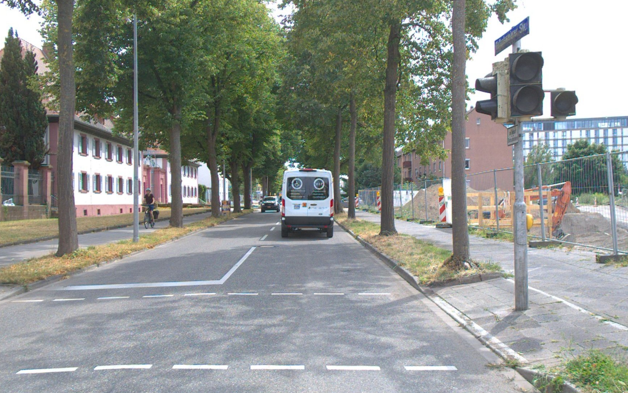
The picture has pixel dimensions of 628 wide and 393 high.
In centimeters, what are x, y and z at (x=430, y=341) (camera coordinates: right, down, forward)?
(127, 151, 634)

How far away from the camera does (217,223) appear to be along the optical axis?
34.1 m

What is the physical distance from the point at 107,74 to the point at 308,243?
822cm

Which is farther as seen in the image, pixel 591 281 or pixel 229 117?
pixel 229 117

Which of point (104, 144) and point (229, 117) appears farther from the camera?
point (104, 144)

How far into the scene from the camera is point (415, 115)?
2110 cm

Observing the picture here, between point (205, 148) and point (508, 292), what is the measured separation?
33.8 metres

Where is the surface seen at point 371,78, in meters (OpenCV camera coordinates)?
(1.90, -3.71, 19.29)

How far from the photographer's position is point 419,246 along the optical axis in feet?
51.0

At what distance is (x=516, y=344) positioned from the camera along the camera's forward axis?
609cm

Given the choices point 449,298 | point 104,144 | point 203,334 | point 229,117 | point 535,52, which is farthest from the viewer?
point 104,144

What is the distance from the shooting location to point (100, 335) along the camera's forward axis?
6836mm

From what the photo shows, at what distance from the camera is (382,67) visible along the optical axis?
19.8 m

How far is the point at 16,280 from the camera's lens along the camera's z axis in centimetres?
1075

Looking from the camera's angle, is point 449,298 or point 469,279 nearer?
point 449,298

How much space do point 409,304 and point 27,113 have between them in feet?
124

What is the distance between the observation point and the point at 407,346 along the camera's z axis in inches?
243

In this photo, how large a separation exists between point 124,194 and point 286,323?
182 feet

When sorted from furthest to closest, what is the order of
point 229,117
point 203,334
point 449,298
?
point 229,117 → point 449,298 → point 203,334

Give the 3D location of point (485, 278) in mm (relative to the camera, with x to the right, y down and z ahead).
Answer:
(2889, 1314, 9766)

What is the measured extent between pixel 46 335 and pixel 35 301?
9.42 ft

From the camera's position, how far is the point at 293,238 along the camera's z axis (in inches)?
873

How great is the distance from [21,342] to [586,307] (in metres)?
6.66
